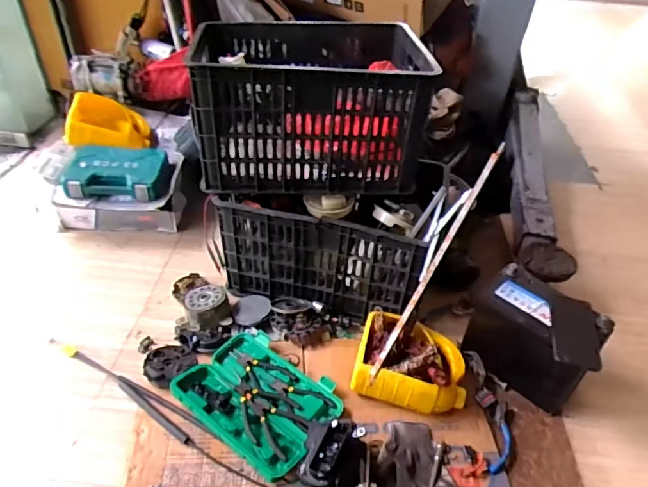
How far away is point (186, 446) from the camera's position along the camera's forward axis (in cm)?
89.0

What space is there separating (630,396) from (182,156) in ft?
4.508

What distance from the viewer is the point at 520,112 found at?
73.32 inches

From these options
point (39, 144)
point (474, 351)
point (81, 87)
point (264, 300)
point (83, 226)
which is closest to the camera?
point (474, 351)

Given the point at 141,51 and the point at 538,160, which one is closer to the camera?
the point at 538,160

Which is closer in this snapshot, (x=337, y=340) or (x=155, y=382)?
(x=155, y=382)

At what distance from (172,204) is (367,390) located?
870 millimetres

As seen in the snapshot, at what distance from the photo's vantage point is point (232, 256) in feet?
3.909

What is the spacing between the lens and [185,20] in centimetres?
175.7

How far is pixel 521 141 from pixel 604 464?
1.133 meters

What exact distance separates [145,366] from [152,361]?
0.019m

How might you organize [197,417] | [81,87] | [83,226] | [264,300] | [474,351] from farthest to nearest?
[81,87] > [83,226] > [264,300] > [474,351] > [197,417]

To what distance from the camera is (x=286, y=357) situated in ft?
3.454

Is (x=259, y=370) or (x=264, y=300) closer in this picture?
(x=259, y=370)

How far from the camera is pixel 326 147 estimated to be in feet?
3.437

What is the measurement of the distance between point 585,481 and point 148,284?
45.52 inches

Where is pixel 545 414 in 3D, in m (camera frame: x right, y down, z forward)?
(0.458, 0.353, 0.988)

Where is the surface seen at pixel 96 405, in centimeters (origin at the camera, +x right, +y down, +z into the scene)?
(-47.1, 33.4, 98.8)

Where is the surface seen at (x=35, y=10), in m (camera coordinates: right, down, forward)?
(-1.212, -0.978, 2.007)

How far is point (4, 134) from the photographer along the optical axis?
216.4 cm

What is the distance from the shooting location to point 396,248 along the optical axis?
39.80 inches

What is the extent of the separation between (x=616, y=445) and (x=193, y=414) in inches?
33.02

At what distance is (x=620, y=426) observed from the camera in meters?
0.973
